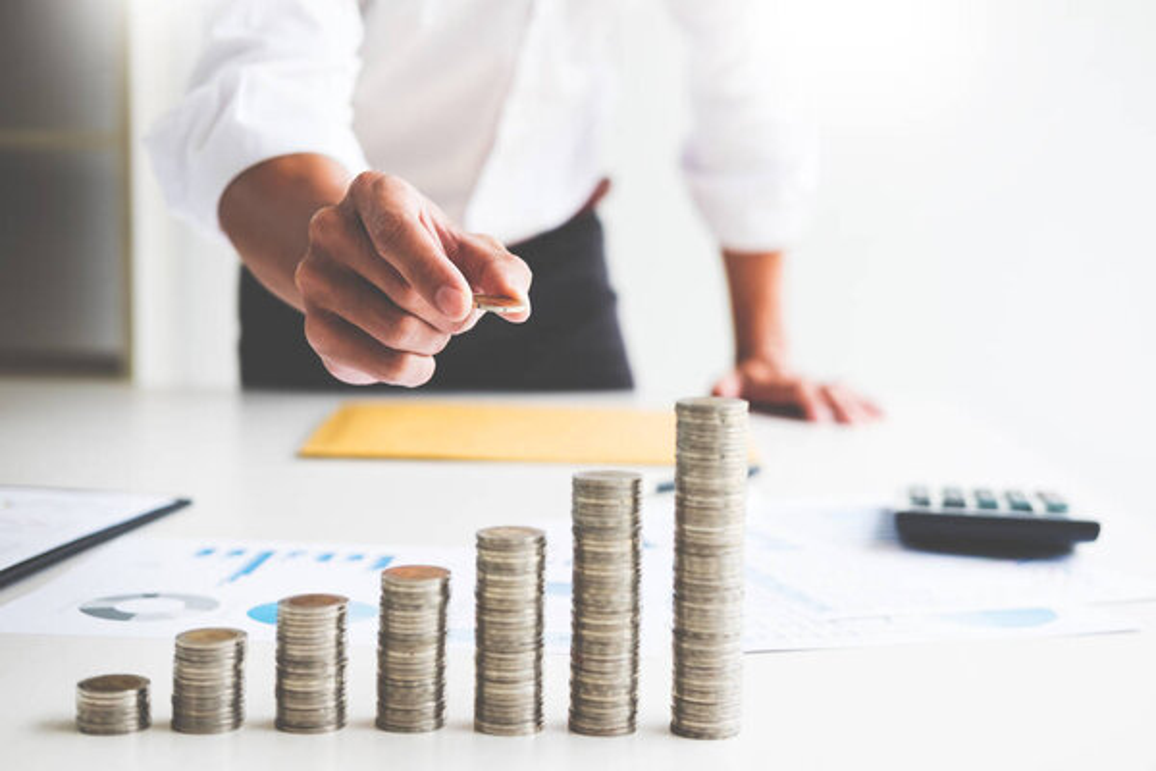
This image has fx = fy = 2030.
Which is the far one, the yellow envelope or the calculator? the yellow envelope
Distance, the calculator at (991, 521) to the black trousers at (494, 344)? A rough figure will do. roughly 0.6 m
Report the depth value at the black trousers. A rough figure will do. roughly 1.7 m
